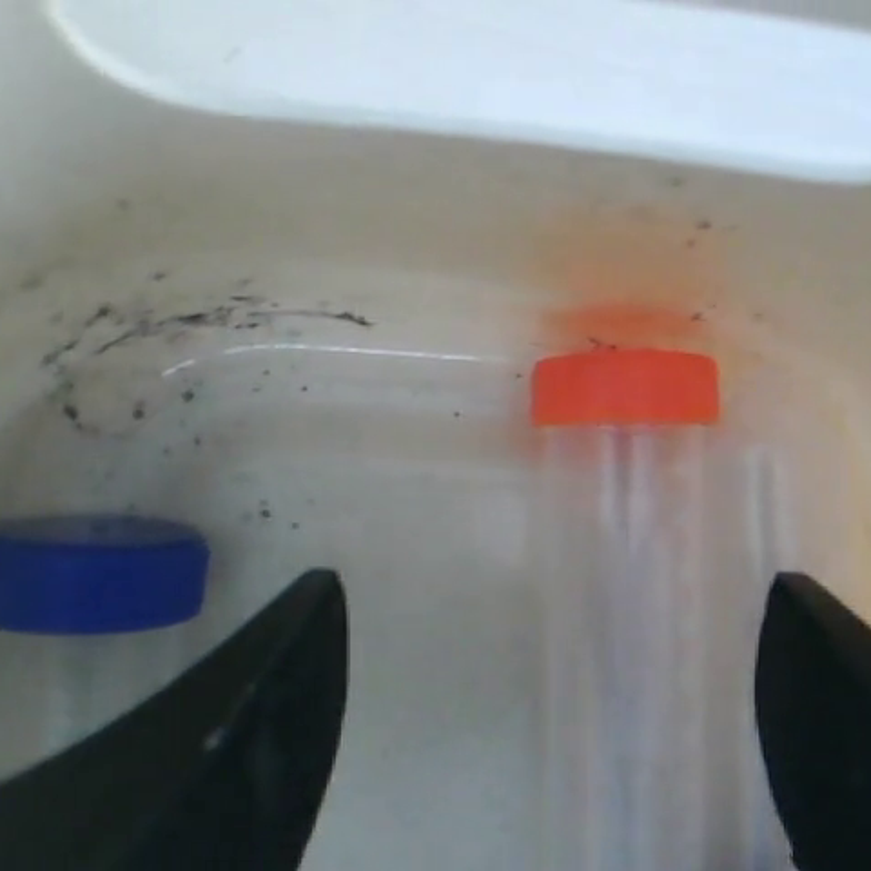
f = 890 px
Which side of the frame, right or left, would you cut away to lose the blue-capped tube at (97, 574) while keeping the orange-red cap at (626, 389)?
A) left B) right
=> A
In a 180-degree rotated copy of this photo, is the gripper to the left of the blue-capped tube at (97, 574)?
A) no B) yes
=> B
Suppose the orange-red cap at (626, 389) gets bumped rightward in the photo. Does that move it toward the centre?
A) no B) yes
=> A
